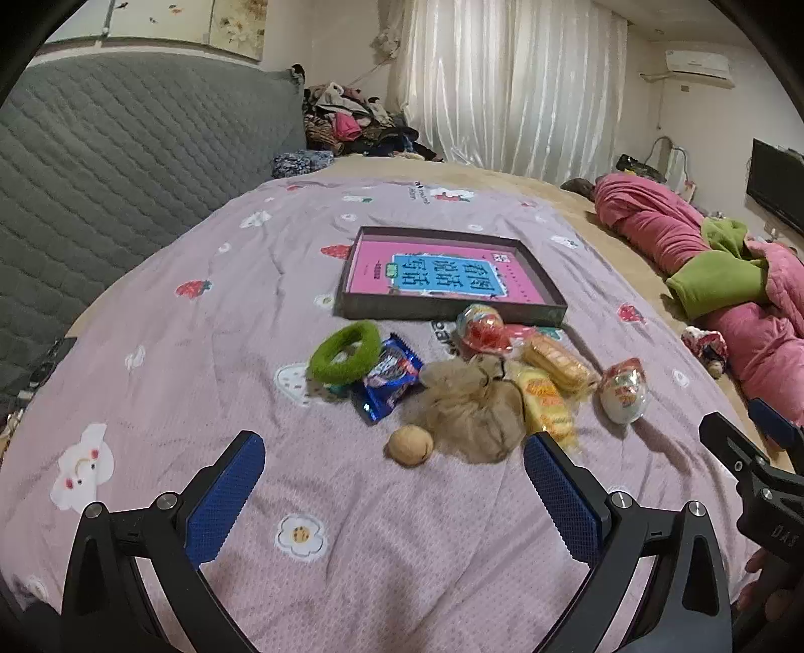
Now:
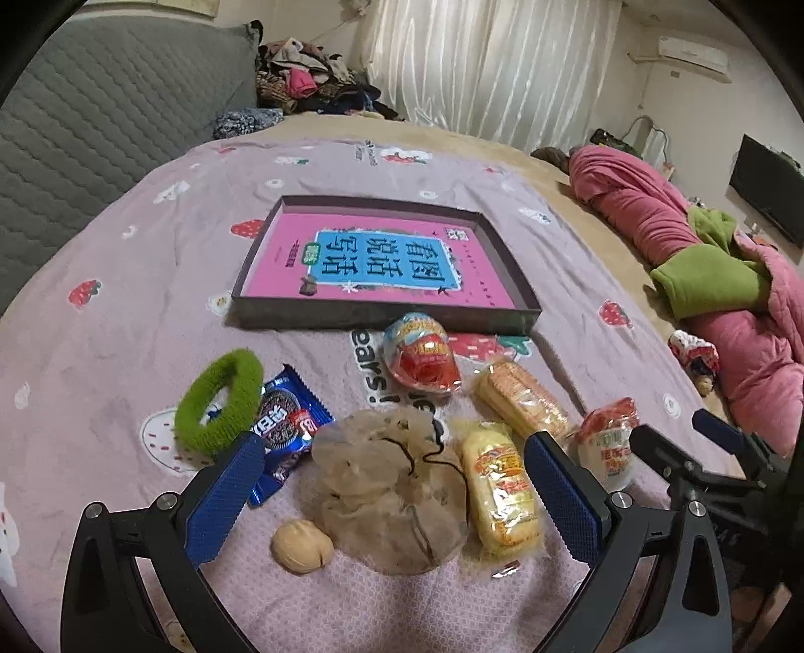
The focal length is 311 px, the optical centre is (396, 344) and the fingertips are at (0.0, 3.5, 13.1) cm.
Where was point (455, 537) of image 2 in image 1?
[518, 433]
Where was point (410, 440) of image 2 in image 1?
[484, 367]
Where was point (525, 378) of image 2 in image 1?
[557, 345]
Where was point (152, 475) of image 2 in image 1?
[284, 406]
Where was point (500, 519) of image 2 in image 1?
[546, 419]
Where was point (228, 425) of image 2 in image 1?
[362, 360]
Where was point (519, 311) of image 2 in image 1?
[550, 306]
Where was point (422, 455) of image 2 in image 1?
[493, 376]
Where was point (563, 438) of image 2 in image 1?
[586, 384]
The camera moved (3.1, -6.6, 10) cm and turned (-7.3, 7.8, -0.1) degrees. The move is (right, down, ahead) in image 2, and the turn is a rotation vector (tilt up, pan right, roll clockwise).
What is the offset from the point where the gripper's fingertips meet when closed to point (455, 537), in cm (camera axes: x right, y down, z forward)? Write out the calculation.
In image 1: (518, 433)
Lens distortion: too large to triangulate
Depth ≈ 14.5 cm
Right of the camera ≈ 3.2 cm
Down from the camera ≈ 10.7 cm
From the fingertips = (right, down, depth) − fingertips = (3.2, 10.7, 14.5) − (0.0, 3.5, 13.1) = (3.2, 7.2, 1.4) cm
Would closing now pinch that exact spot? no
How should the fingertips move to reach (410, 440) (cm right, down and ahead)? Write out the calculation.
In image 1: (484, 367)
Lens distortion: small
With the camera's turn undone = (484, 367) rotated by (7.3, -7.8, 0.1) degrees = (440, 327)
Shift in y = 327 − 440 = -113 px
Pixels from centre = 327 − 344 = -17 px
Depth = (focal length × move down − pixels from centre × move ahead) / shift = (311 × (-6.6) − (-17) × 10) / (-113) = (-2052.6 − (-170)) / (-113) = -1882.6 / (-113) = 16.7 cm
Right of the camera ≈ 0.7 cm
Down from the camera ≈ 5.3 cm
From the fingertips = (right, down, depth) − fingertips = (0.7, 5.3, 16.7) − (0.0, 3.5, 13.1) = (0.7, 1.8, 3.6) cm
Would closing now pinch that exact spot? no
